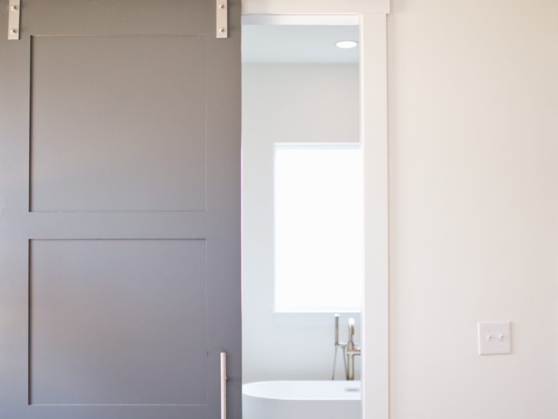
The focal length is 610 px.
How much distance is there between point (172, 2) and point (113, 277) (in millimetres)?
955

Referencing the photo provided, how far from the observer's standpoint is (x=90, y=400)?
2.00m

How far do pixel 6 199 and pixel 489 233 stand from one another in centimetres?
165

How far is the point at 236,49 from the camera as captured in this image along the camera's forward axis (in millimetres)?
2098

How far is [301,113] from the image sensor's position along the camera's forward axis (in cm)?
429

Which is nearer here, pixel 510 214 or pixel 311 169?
pixel 510 214

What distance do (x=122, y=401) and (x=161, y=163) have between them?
0.81 metres

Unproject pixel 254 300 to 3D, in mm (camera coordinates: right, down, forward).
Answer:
(-172, 633, 4222)

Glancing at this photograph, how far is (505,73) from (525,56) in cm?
9

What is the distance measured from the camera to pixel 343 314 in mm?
4229

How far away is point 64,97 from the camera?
209cm

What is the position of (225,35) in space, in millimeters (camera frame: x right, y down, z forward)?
(-181, -589, 2096)

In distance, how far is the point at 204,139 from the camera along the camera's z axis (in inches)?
81.8

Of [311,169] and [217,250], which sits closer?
[217,250]

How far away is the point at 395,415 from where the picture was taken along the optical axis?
2052mm

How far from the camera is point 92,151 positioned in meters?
2.07

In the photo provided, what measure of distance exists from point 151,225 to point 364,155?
76 centimetres

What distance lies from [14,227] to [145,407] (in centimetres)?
75

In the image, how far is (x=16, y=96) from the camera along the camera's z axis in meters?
2.08

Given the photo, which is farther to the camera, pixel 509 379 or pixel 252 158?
pixel 252 158

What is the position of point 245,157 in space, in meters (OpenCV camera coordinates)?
(-0.23, -0.36, 4.25)
